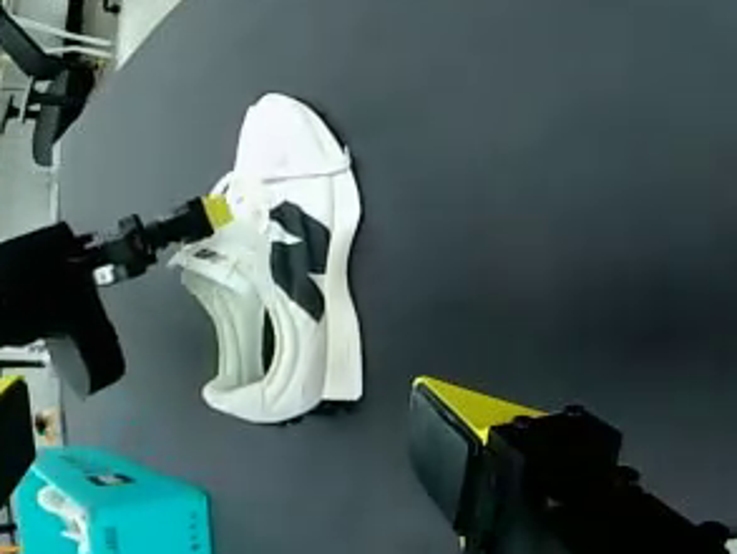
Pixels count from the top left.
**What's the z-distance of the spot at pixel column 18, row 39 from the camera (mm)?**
1886 millimeters.

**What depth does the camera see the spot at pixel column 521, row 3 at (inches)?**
13.5 inches.

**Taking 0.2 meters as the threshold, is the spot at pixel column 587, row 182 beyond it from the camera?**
Yes.

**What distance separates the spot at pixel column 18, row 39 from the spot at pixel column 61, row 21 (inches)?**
63.1 inches.

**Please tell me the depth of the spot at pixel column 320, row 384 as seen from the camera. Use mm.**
424 millimeters.

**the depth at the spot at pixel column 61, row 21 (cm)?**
312.3 centimeters.

